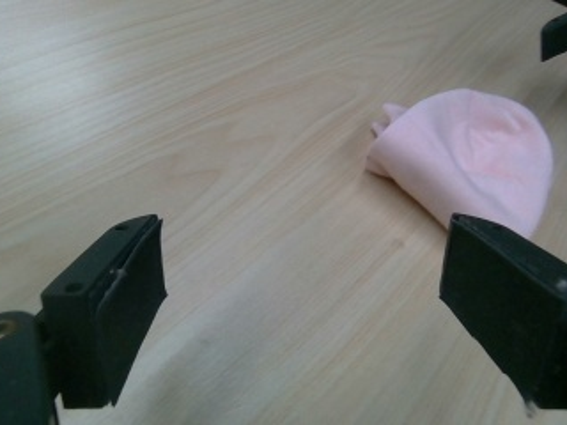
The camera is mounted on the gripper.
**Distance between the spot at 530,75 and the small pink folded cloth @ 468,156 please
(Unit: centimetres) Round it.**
16 centimetres

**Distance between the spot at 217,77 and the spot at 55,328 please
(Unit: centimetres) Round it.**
20 centimetres

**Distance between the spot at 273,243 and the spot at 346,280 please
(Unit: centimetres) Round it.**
4 centimetres

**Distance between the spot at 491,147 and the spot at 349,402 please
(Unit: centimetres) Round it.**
16 centimetres

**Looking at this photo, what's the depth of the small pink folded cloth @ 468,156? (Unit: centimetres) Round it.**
21 centimetres

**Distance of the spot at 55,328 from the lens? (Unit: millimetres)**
61 millimetres

